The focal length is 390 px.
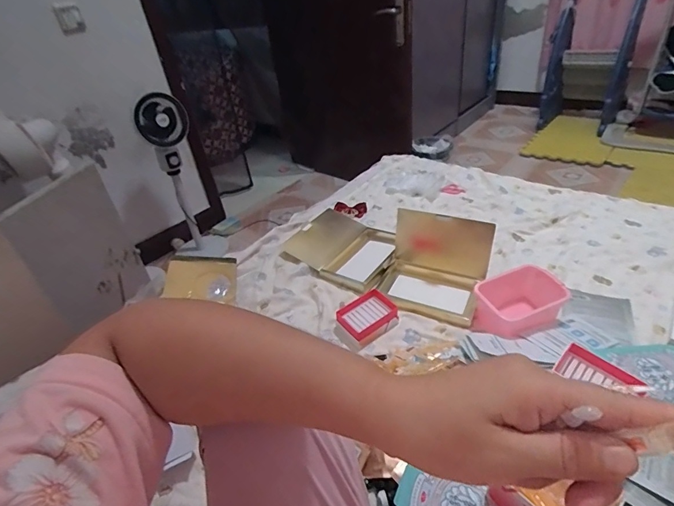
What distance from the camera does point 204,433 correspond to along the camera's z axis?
11.69 inches

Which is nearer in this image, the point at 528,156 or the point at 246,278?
the point at 246,278

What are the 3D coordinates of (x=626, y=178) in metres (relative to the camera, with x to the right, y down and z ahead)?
(1.630, -0.421, 2.172)

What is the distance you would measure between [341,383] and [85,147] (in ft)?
5.287

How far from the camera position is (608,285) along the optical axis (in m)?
0.866

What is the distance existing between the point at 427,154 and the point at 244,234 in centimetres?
106.7

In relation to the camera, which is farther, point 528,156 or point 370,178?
point 528,156

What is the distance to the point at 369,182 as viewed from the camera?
1.311 metres

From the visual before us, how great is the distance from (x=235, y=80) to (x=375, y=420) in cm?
252.7

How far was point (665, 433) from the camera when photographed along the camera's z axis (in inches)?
6.16

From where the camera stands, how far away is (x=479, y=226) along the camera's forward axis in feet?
2.786

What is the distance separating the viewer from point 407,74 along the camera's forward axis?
1.957m

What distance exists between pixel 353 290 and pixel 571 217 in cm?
64.6

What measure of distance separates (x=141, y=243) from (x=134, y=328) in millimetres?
1728

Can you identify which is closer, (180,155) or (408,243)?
(408,243)

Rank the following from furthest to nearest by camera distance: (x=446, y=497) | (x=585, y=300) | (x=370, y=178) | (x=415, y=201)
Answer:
(x=370, y=178)
(x=415, y=201)
(x=585, y=300)
(x=446, y=497)

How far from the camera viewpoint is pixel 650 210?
1075 millimetres

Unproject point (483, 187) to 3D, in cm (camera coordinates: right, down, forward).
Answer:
(47.5, -21.3, 124.9)

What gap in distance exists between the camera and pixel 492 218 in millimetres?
1103

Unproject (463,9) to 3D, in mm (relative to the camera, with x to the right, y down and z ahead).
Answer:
(790, -1527, 2421)

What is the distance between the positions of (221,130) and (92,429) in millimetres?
2499

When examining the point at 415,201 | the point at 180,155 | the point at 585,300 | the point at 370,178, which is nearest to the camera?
the point at 585,300

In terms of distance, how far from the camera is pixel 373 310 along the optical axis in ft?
2.762
